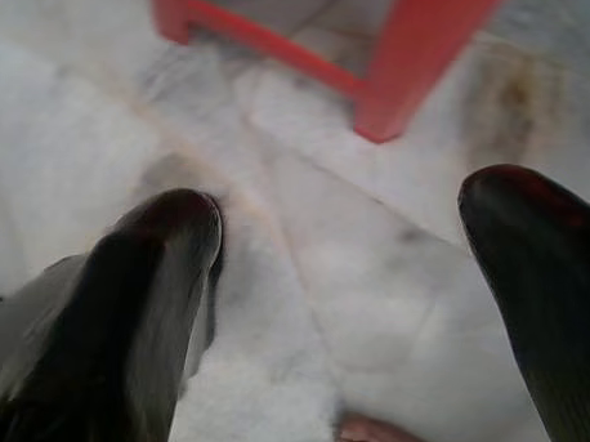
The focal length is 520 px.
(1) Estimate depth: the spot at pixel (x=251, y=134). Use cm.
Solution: 64.1 centimetres.
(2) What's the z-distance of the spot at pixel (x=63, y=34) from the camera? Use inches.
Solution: 24.6 inches.
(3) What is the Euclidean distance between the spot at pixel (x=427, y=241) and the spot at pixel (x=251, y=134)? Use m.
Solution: 0.254 metres.
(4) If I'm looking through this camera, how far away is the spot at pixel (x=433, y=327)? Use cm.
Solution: 66.1 centimetres.
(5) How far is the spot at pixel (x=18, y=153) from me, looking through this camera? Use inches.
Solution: 24.7 inches.
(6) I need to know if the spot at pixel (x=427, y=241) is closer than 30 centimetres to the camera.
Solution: No.
